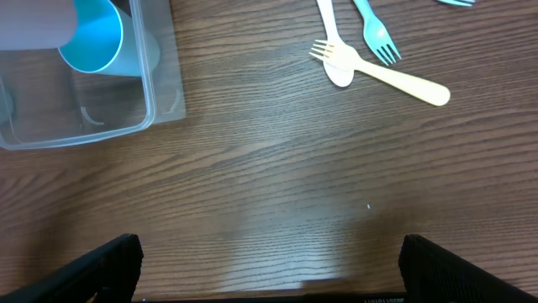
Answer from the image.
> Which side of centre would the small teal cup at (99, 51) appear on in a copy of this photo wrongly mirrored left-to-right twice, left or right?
left
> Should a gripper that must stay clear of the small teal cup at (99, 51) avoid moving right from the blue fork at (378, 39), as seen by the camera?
no
